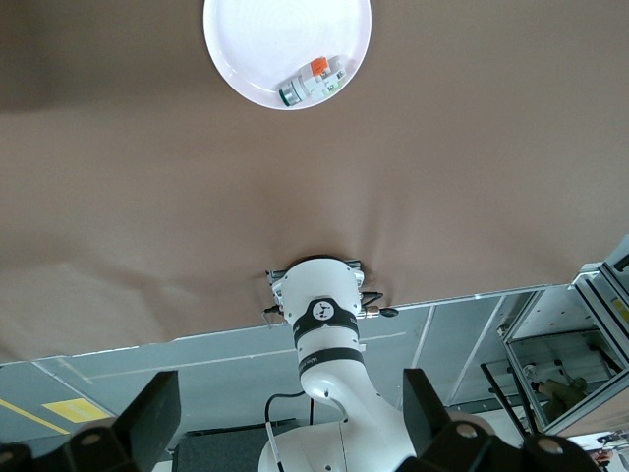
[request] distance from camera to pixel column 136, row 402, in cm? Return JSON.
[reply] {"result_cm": 12.3}
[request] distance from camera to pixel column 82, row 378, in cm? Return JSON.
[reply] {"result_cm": 254.4}
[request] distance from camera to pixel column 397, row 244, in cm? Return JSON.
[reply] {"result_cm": 74.2}
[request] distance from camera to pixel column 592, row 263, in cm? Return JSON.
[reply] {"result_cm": 88.3}
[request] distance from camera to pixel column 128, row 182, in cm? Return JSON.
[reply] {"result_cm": 56.0}
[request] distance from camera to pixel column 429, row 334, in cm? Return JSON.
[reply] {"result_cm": 270.2}
